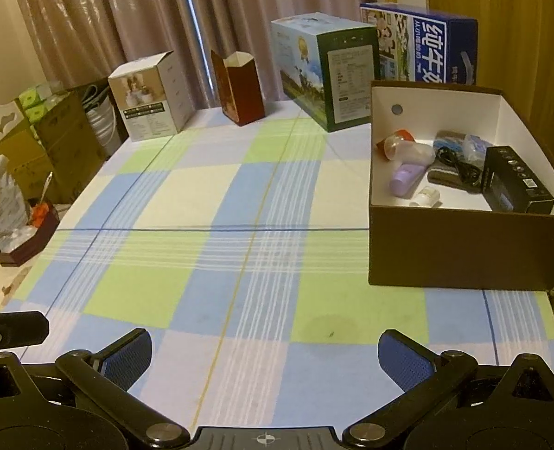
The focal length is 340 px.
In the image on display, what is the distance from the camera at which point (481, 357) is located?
0.29 meters

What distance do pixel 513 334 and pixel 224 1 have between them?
5.178 ft

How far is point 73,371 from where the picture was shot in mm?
70

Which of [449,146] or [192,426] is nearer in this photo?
[192,426]

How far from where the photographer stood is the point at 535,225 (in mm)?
269

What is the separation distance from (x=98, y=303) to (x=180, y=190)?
0.25 meters

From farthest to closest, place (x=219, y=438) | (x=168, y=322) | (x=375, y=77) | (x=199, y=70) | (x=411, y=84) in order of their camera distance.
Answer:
1. (x=199, y=70)
2. (x=375, y=77)
3. (x=411, y=84)
4. (x=168, y=322)
5. (x=219, y=438)

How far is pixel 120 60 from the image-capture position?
149.2 cm

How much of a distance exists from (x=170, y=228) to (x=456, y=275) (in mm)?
407

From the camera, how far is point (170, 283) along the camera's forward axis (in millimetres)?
436

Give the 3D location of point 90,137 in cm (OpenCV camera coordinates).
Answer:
(-86.1, -42.1, 142.1)

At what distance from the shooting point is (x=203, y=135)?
0.75 meters

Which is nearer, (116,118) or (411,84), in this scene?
(411,84)

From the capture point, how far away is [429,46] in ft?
1.76

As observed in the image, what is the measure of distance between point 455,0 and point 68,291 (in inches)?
36.31

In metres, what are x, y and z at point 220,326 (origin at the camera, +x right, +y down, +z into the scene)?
(-0.063, 0.113, 0.374)

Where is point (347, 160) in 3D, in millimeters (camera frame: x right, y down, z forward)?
(121, -111, 579)

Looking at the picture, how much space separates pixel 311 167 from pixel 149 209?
0.935ft

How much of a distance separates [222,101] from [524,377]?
2.609ft

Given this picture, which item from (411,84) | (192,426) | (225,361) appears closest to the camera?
(192,426)

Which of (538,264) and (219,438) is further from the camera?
(538,264)

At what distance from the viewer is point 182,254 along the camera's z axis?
1.558 ft

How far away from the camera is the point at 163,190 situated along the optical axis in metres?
0.61
